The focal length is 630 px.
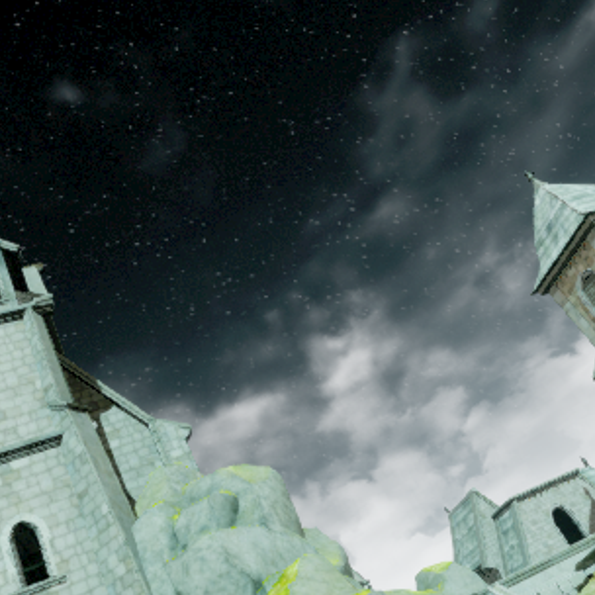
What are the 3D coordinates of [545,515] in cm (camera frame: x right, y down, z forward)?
(1786, 1610, 4419)

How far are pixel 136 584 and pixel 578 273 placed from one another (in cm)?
2830

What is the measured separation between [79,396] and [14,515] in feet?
22.2

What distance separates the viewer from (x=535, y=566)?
21.9 meters

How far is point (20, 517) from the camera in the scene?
54.0 feet

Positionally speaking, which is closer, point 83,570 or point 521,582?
point 83,570

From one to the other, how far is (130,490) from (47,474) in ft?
12.6

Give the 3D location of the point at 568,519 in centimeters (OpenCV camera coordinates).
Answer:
(2211, 1852, 4998)

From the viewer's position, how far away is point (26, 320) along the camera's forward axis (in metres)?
20.9

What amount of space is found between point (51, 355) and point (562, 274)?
27127 millimetres

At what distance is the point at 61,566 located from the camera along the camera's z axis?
51.6 ft

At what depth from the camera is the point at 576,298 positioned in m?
34.8

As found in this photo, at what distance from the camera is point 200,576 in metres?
14.0

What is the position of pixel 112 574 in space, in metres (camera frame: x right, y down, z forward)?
(-4.99, 7.48, 15.55)

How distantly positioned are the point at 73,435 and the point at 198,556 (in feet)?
20.0

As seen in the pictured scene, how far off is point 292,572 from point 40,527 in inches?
314

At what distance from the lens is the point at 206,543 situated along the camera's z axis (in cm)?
1429

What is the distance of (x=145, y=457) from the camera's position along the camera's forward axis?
70.7 ft

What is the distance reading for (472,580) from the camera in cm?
3007
